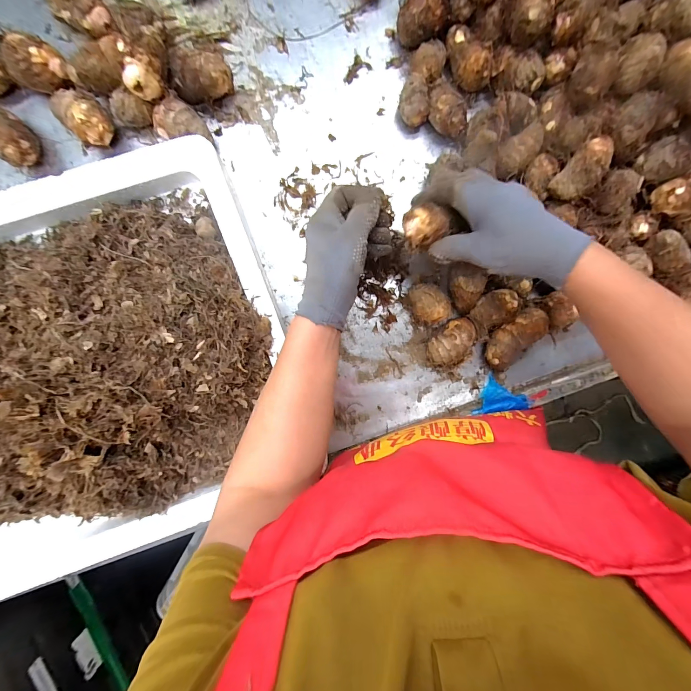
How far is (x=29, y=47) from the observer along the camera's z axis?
0.318 metres

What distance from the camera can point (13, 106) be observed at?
0.368 m

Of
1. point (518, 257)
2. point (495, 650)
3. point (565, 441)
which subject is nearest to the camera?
point (495, 650)

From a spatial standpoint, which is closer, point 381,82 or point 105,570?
point 381,82

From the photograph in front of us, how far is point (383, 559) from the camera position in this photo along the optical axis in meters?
0.172

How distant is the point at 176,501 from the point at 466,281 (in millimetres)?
406

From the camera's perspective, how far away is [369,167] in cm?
39.9

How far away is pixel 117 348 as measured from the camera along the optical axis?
0.949ft

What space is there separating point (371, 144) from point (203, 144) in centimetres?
19.5

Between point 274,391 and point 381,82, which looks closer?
point 274,391

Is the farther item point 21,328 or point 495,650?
point 21,328

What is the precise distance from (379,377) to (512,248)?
209 mm

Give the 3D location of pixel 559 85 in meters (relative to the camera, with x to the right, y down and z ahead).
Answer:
(0.247, -0.299, 0.374)

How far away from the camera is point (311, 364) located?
30.2cm

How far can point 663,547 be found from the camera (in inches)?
6.22

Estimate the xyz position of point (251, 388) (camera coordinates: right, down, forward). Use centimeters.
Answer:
(-10.2, 4.6, 35.2)

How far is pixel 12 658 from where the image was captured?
46.9 centimetres

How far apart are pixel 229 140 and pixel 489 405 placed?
446mm

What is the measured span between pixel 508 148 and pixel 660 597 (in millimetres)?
413

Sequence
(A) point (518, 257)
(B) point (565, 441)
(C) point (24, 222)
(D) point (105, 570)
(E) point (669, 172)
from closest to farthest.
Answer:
1. (A) point (518, 257)
2. (C) point (24, 222)
3. (E) point (669, 172)
4. (D) point (105, 570)
5. (B) point (565, 441)

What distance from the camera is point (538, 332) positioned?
389 mm

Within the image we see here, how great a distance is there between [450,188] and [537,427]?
0.271 m

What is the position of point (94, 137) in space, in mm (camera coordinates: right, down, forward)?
(-264, -219, 342)
